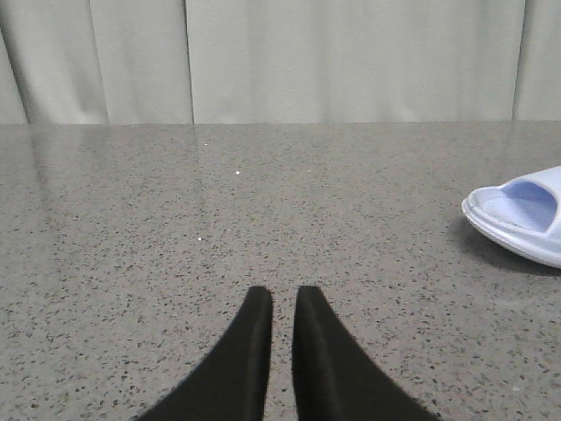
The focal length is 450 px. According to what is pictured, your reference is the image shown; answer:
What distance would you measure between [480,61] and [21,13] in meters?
0.587

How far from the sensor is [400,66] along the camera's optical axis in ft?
1.913

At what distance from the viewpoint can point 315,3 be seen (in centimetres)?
55.5

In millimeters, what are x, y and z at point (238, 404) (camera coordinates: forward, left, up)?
(66, 6, -28)

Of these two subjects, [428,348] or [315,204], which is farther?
[315,204]

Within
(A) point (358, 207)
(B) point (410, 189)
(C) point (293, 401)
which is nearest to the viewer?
(C) point (293, 401)

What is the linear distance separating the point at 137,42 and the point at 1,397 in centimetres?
47.9

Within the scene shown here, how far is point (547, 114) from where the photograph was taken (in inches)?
23.50

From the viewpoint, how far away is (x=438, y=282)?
0.911 ft

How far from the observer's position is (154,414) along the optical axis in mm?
63

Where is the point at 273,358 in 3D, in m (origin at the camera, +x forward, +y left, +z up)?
(0.225, 0.003, -0.072)

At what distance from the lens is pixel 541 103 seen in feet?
1.936

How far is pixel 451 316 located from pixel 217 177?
10.43 inches

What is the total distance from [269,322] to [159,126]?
1.864 feet

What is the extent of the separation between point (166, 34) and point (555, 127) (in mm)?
511

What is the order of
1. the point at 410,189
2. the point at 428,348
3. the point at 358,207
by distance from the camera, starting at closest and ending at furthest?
the point at 428,348 → the point at 358,207 → the point at 410,189

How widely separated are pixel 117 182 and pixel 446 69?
429mm

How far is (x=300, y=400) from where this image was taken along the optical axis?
10.0 centimetres

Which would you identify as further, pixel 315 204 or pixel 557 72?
pixel 557 72

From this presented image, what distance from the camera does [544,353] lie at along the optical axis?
0.225 meters

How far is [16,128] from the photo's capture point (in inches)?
24.36

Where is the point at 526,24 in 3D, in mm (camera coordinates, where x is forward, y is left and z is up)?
(547, -302, 228)

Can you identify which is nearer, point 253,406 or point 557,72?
point 253,406
